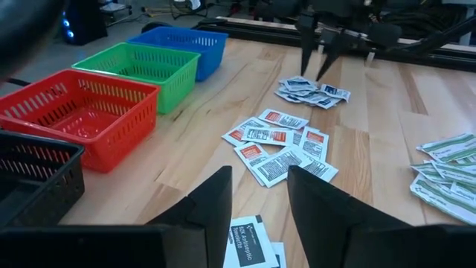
how far is the white alcohol packet at column 273, row 116 in front of gripper along the direction its pointing
Give it in centimetres. 23.6 centimeters
How far must the arm move sideways so the gripper is aligned with the white alcohol packet at column 273, row 116, in centimetres? right by 3.7 centimeters
